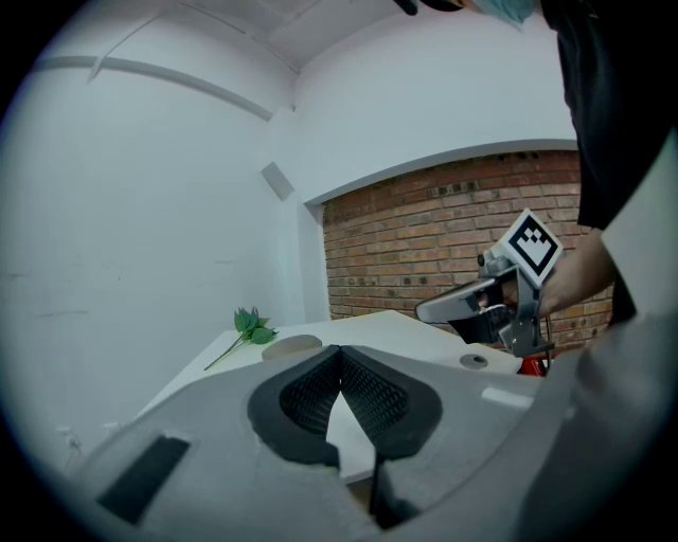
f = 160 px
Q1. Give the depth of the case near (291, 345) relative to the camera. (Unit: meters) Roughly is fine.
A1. 0.39 metres

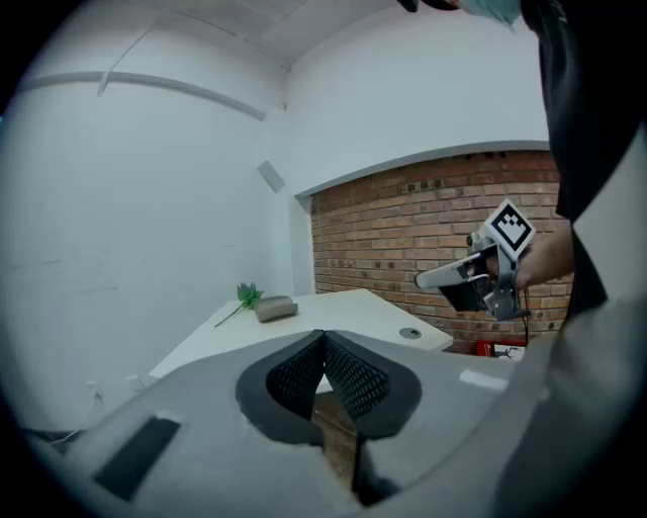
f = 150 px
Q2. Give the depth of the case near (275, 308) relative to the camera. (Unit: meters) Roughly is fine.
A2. 0.54 metres

